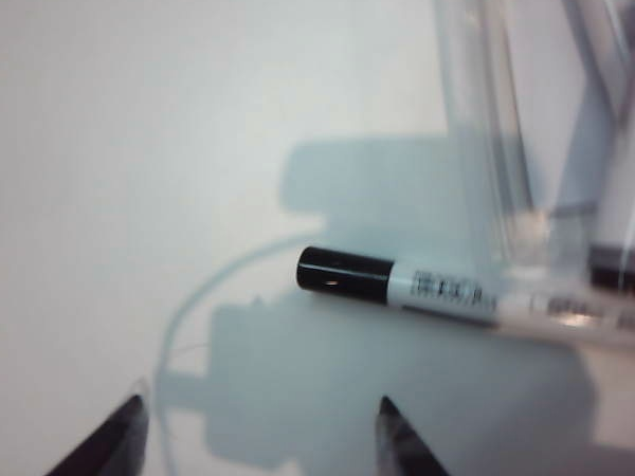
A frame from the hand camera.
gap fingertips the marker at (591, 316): 3.9 inches.
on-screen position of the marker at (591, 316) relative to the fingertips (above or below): Above.
